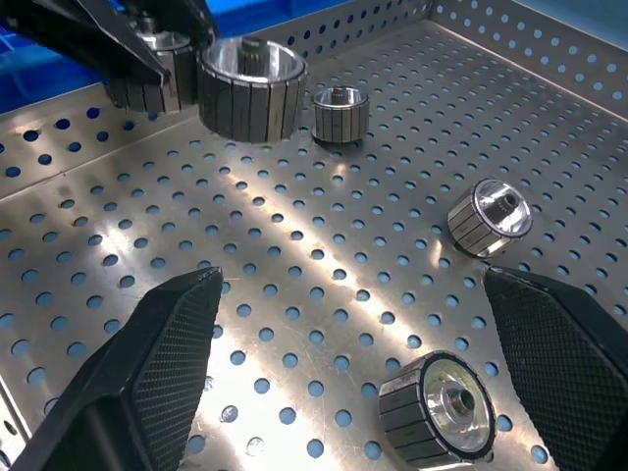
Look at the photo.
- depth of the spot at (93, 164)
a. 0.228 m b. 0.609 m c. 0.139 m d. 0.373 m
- a
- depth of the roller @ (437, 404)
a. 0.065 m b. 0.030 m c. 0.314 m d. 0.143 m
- d
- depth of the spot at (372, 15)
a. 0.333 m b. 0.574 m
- a
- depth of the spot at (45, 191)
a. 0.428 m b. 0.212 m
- b
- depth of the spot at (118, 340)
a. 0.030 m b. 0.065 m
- b
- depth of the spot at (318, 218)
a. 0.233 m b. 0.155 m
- a
